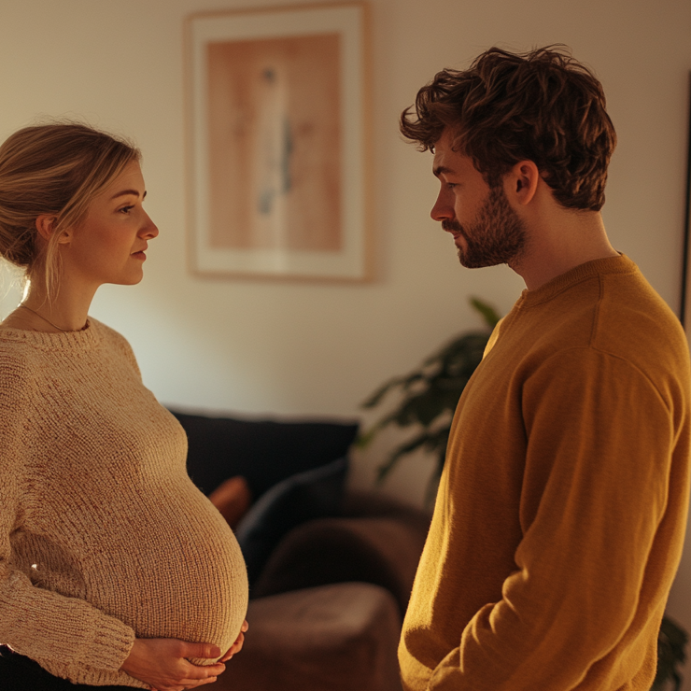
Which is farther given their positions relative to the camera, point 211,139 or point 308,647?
point 211,139

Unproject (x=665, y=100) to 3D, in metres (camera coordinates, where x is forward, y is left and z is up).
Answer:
(2.77, -0.88, 0.67)

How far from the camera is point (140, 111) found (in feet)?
11.4

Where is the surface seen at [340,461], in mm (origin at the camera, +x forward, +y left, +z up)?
(3062, 16, -364)

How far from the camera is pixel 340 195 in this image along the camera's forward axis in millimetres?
3209

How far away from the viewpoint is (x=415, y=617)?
1.21 metres

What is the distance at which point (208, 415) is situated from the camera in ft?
10.8

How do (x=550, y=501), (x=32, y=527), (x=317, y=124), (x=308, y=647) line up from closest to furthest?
(x=550, y=501)
(x=32, y=527)
(x=308, y=647)
(x=317, y=124)

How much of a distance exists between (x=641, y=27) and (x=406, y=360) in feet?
3.90

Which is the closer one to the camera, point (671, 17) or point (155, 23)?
point (671, 17)

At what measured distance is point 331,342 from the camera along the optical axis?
3288mm

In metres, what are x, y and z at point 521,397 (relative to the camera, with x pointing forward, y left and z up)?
(1.07, -0.19, -0.06)

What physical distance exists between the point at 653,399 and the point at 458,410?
0.28m

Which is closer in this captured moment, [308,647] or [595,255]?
[595,255]

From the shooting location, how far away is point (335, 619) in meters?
2.39

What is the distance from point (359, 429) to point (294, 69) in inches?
47.0

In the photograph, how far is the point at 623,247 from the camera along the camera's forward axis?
9.27ft

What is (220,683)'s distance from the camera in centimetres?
241

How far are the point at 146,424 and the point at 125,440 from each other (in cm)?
6

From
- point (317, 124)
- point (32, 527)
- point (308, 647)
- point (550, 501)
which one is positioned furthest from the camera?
point (317, 124)

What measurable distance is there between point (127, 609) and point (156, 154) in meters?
2.45

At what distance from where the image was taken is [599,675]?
1076mm

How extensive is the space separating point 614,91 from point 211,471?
65.2 inches
